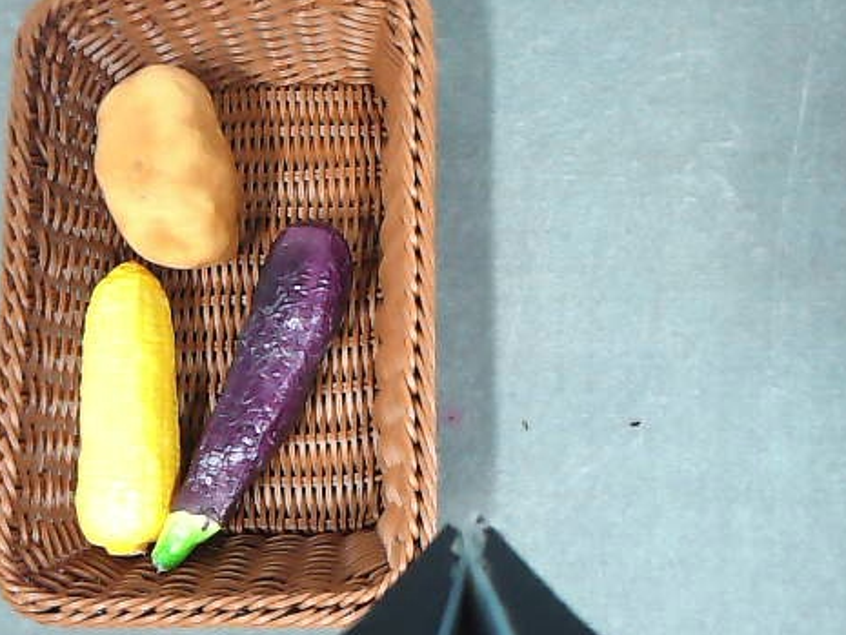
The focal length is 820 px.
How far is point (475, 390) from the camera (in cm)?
40.5
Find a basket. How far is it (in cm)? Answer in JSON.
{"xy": [310, 50], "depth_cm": 39.7}
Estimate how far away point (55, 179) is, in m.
0.380
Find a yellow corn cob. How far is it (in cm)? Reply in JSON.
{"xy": [128, 415], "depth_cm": 36.0}
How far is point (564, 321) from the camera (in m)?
0.406
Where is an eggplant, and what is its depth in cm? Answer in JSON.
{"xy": [306, 273], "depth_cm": 36.1}
